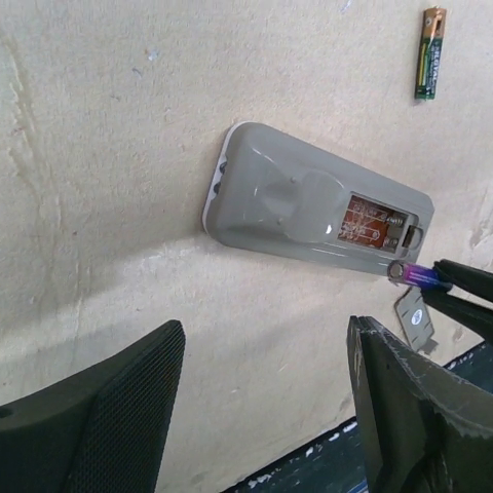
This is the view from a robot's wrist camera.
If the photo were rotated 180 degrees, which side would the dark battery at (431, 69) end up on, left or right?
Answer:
Left.
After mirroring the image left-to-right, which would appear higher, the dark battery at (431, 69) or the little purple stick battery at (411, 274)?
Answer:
The dark battery.
